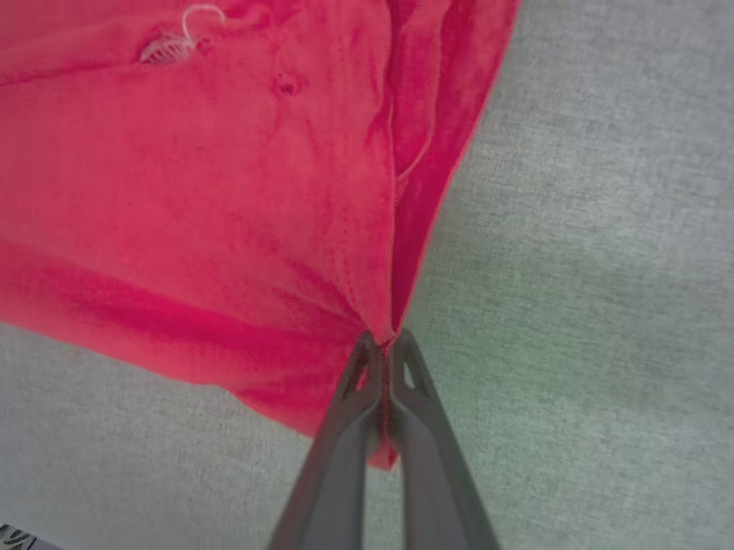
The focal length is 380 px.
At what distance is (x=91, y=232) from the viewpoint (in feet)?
0.44

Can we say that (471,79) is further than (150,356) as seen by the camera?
No

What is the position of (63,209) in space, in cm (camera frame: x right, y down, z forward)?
(-10.9, -2.3, 13.5)

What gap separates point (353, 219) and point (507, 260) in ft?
0.16

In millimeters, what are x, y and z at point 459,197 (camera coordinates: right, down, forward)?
(29, -24, 119)

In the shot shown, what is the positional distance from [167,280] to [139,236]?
0.02 metres

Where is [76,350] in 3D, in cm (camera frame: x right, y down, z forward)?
(-11.8, 3.1, 15.3)

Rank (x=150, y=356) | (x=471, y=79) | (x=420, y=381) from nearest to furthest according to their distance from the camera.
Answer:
(x=420, y=381)
(x=471, y=79)
(x=150, y=356)

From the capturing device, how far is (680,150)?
10.9 centimetres

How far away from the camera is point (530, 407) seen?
123 millimetres

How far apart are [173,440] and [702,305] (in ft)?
0.64

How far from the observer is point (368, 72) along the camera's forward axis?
0.11 metres

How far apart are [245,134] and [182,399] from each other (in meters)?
0.10

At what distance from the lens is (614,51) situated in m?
0.11

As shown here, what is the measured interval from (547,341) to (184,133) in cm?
13.5

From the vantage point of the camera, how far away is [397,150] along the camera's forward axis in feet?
0.36

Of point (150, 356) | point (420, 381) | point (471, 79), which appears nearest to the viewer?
point (420, 381)

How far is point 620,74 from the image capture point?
4.32 inches

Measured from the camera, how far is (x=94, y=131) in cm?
12.7

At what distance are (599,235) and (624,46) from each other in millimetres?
57

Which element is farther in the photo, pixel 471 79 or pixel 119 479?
pixel 119 479

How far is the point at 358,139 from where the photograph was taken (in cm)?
11.0
